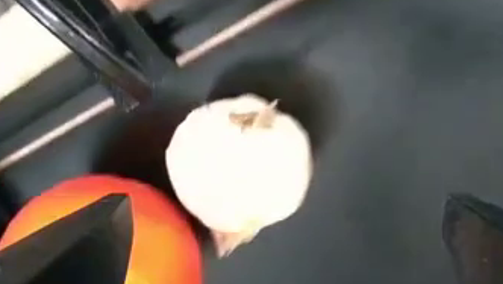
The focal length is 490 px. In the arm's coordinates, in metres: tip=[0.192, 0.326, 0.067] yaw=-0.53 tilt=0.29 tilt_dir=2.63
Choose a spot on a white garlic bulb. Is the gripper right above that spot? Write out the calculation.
White garlic bulb: pixel (238, 152)
Where the gripper would land: (336, 121)
Offset right in the picture ~ -0.024 m
Offset up in the picture ~ 0.001 m
Picture right, in the arm's axes = (cos(yaw), sin(yaw)) = (cos(-0.53), sin(-0.53)) = (0.863, -0.506)
Picture up, in the arm's axes = (-sin(yaw), cos(yaw)) = (0.506, 0.863)
Move = offset right * picture right + offset up * picture up = -0.024 * (0.863, -0.506) + 0.001 * (0.506, 0.863) = (-0.020, 0.013) m
Target = tip + move = (0.192, 0.326) + (-0.020, 0.013) = (0.172, 0.339) m
Distance to move = sqrt((-0.020)**2 + 0.013**2) = 0.024 m
Lined up (within 0.02 m)? 0.024 >= 0.02, so no
